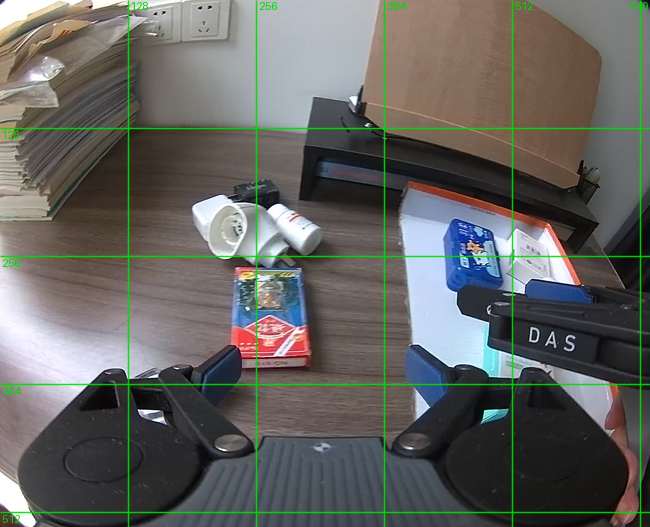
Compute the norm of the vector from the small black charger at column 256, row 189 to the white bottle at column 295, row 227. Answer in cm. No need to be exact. 9 cm
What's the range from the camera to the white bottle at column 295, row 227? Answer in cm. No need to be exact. 30 cm
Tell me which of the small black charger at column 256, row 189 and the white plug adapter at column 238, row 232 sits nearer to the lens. the white plug adapter
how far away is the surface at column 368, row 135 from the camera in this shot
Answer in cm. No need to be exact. 37 cm
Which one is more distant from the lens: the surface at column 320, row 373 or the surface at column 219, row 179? the surface at column 219, row 179
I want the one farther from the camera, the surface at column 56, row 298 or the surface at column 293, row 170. the surface at column 293, row 170
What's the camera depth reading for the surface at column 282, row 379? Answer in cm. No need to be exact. 22 cm
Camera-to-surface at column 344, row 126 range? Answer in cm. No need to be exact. 38 cm
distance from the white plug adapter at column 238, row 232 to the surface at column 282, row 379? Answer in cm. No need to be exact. 13 cm
